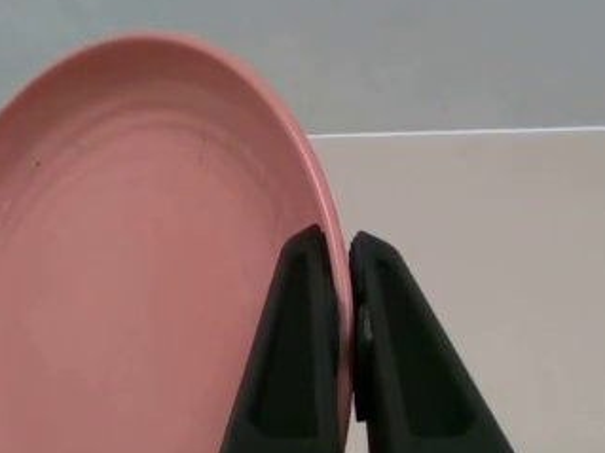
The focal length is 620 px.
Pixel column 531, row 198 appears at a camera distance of 57.3 cm.
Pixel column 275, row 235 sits 13.7 cm from the camera.
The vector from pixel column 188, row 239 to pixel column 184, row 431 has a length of 4.6 cm.
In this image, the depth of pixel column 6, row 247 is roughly 18.2 cm.
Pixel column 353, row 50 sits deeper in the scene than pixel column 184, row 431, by 55.8 cm.
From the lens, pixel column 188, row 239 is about 15.3 cm away.
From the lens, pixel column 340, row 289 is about 10.7 cm away.
